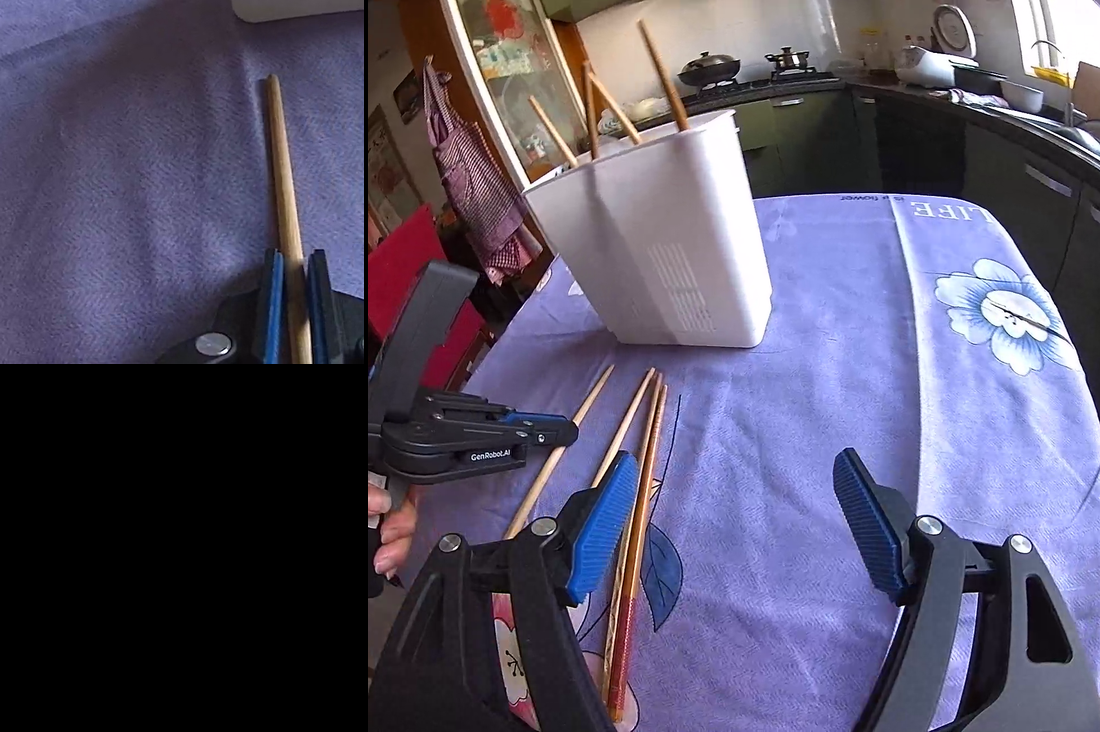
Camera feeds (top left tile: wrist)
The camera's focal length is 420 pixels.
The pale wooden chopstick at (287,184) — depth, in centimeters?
13.1 cm.

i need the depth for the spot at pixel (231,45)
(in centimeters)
15.1 cm.

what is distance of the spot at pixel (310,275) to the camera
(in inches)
4.1 in.

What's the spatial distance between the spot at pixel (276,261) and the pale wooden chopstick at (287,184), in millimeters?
28 mm.

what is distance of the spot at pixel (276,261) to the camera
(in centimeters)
11.5 cm.

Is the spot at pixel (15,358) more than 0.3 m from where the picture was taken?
No.

